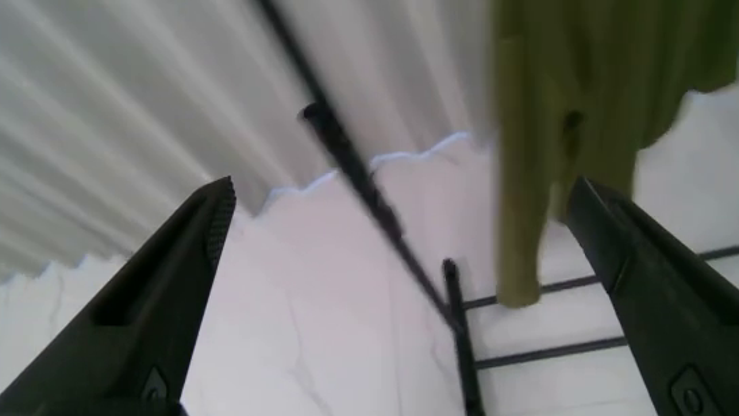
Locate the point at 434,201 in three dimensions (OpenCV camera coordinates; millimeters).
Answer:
(193, -19, 1300)

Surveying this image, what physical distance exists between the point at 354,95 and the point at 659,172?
0.821 metres

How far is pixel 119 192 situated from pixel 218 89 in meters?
0.571

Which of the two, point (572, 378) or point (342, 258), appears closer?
point (572, 378)

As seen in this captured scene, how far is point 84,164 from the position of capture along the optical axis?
1366mm

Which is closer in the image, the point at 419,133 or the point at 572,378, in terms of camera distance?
the point at 572,378

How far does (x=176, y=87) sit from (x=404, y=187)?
730mm

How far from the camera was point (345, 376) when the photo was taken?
110.2 centimetres

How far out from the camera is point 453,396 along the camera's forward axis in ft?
3.225

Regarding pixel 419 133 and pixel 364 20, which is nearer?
pixel 364 20

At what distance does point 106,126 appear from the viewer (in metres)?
1.259

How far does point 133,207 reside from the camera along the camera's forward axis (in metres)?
1.536

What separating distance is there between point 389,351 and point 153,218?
1.015m

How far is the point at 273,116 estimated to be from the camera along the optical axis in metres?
1.283

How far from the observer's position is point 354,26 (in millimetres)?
1071

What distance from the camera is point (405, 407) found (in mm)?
1008

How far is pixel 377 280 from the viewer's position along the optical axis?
1.223 meters

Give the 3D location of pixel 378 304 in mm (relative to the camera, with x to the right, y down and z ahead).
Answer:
(27, 258, 1179)

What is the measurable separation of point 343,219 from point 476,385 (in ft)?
2.106

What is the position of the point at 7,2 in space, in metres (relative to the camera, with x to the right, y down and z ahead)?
(-0.823, -0.469, 0.976)

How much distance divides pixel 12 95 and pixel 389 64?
102.1 cm
